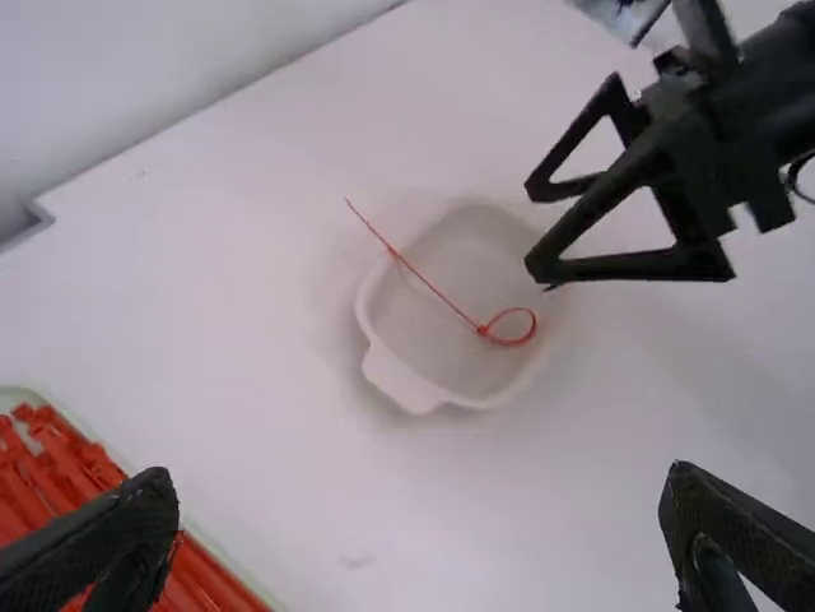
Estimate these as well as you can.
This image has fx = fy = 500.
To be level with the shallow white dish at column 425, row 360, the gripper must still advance 263 mm.
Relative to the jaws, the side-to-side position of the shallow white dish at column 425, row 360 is 5 mm to the right.
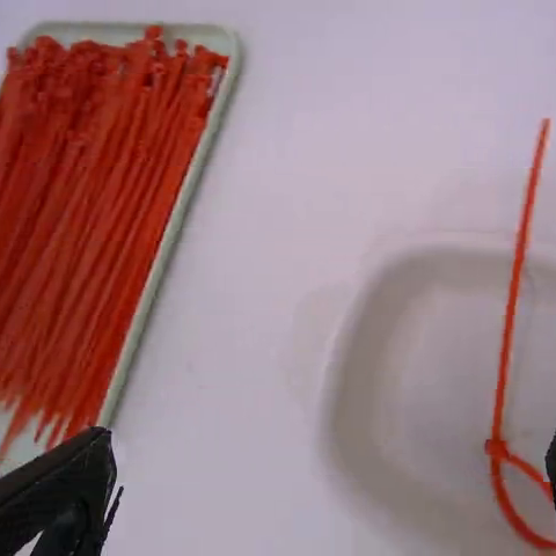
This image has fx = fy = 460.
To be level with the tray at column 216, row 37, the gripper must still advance 329 mm.
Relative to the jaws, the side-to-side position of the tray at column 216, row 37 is 92 mm to the left.
